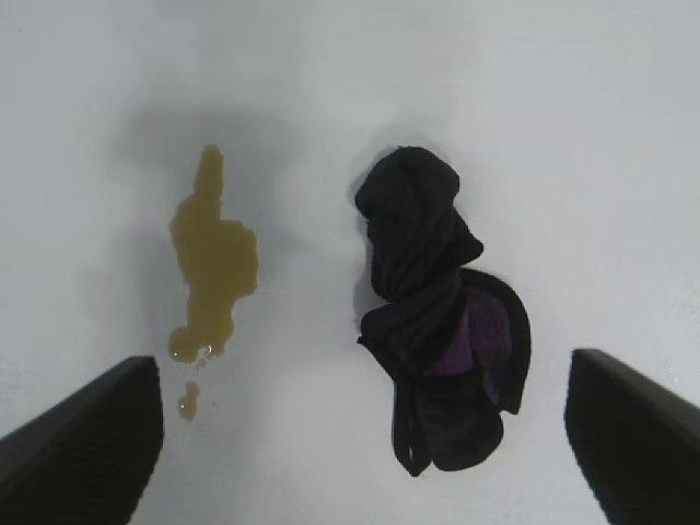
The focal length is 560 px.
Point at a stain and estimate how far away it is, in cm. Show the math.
Position in the image: (217, 257)
Endpoints: (212, 358), (214, 146)
Apparent size = √((214 − 212)² + (358 − 146)²) = 212 px
Actual size ≈ 11.1 cm
Depth = focal length × actual size ÷ apparent size = 560 × 11.1 ÷ 212 = 29.3 cm
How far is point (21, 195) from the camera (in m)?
0.321
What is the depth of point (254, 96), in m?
0.296
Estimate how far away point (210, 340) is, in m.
0.288
